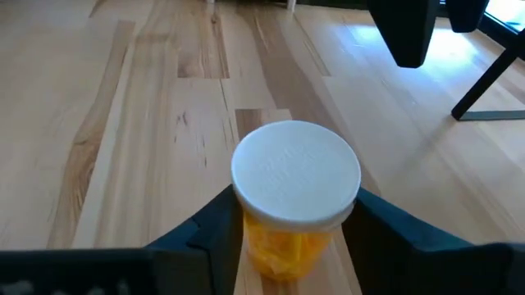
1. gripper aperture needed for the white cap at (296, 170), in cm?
4
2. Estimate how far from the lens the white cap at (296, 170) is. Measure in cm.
9
